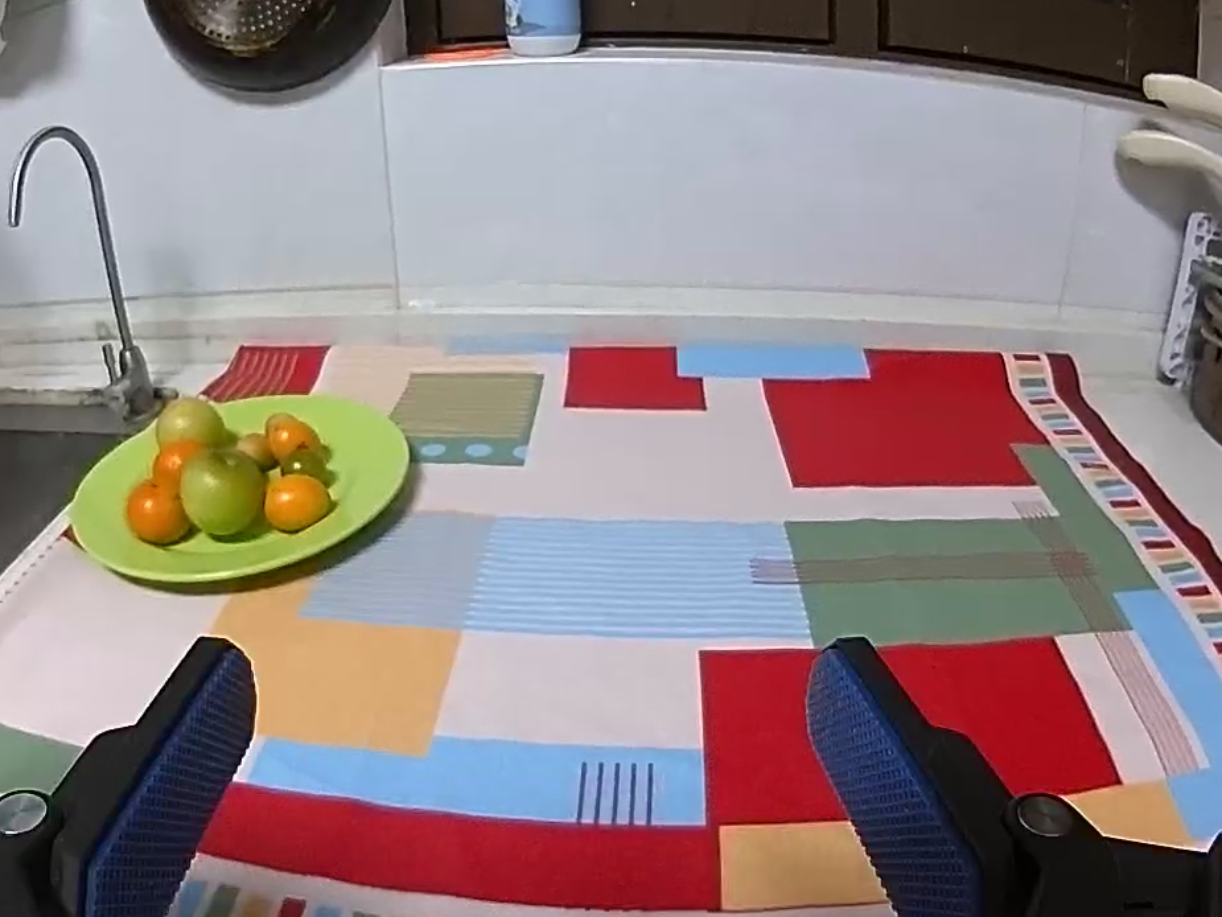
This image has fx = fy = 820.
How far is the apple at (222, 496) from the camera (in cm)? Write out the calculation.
Actual span ≈ 4.9 cm
Opposite edges: (222, 449), (222, 537)
Apparent span = 537 - 449 = 88 px
Distance from the camera = focal length · actual span / apparent span = 820 · 4.9 / 88 = 45.7 cm
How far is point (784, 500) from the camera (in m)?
0.483
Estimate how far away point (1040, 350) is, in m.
0.620
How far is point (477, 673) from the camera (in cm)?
36.1
